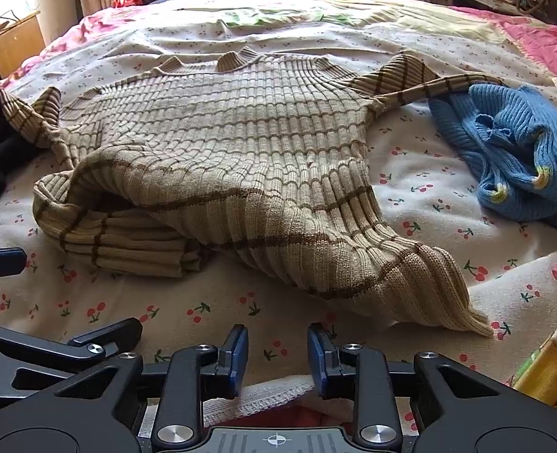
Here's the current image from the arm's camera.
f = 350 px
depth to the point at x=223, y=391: 9 cm
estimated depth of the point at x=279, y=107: 36 cm
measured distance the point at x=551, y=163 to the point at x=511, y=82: 40 cm
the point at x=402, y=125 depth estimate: 35 cm
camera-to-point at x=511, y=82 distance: 47 cm
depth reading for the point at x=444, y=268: 14 cm
